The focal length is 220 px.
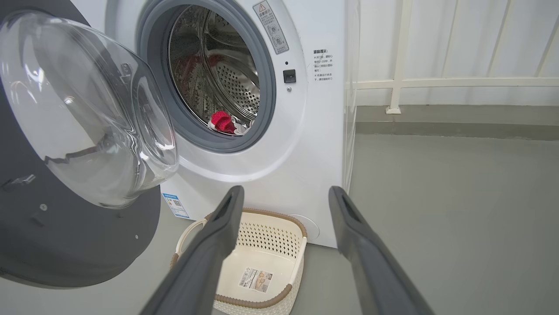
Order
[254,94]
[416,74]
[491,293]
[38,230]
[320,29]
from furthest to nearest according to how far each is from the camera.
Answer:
[416,74]
[254,94]
[491,293]
[320,29]
[38,230]

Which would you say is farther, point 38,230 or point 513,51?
point 513,51

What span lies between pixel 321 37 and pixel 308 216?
1.309ft

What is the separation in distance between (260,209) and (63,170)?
1.426ft

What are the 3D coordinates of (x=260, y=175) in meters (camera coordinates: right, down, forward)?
(-0.047, 0.003, 0.540)

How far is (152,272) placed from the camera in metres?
0.659

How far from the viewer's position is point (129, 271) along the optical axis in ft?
2.194

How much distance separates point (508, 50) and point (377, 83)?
1.877 ft

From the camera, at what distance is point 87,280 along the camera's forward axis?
249mm

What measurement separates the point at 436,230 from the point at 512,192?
34.6 cm

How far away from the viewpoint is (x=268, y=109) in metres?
0.444

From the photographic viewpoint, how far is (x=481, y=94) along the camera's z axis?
1.108 metres

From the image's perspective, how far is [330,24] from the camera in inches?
12.32

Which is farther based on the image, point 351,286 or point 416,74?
point 416,74

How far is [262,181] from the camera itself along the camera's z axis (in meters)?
0.544

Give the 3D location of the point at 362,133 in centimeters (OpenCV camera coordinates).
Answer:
(47.1, -22.9, 120.7)

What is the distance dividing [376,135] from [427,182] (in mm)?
449

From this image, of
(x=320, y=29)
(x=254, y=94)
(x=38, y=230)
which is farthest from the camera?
(x=254, y=94)

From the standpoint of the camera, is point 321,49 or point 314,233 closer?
point 321,49

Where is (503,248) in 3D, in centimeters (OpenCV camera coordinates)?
(60.2, 19.7, 54.7)

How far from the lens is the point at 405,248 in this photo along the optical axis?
0.597 meters

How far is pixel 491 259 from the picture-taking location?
1.738 ft

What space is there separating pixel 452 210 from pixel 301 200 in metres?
0.523
